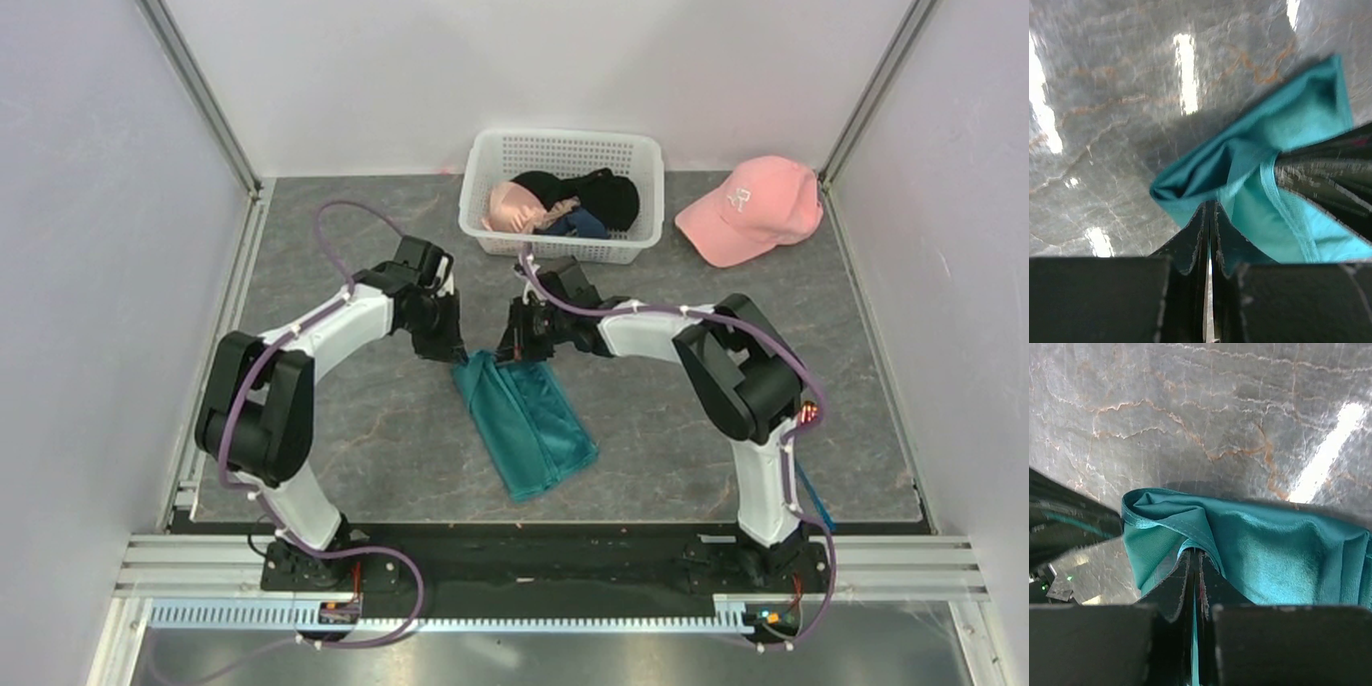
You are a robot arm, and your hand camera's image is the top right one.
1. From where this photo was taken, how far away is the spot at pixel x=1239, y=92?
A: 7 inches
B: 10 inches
A
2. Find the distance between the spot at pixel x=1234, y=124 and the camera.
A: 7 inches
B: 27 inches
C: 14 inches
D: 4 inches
A
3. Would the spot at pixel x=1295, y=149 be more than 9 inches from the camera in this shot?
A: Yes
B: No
B
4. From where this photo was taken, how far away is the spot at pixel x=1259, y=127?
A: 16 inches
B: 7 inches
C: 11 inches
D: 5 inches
B
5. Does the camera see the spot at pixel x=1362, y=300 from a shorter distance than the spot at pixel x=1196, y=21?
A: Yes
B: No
A
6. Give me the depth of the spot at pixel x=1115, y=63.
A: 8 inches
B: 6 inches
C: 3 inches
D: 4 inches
B
